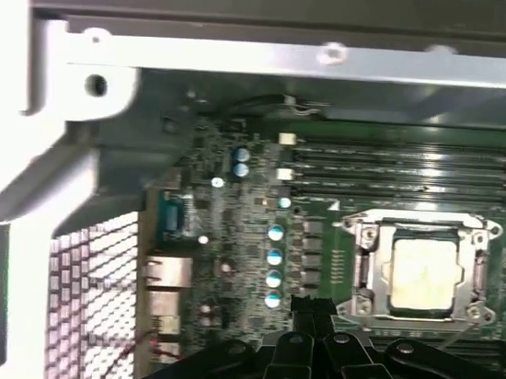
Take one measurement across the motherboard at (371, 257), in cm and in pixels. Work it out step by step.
Real size: about 13.2 cm
Endpoints: (367, 330), (379, 124)
Apparent size = sqrt((379 - 367)^2 + (330 - 124)^2) = 206 px
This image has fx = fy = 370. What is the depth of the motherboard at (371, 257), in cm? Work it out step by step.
Depth = focal length * real size / apparent size = 370 * 13.2 / 206 = 23.7 cm
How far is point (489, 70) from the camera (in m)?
0.078
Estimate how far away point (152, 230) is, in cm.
20.8
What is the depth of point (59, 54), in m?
0.076
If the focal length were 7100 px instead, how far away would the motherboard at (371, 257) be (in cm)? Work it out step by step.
Depth = focal length * real size / apparent size = 7100 * 13.2 / 206 = 455.0 cm
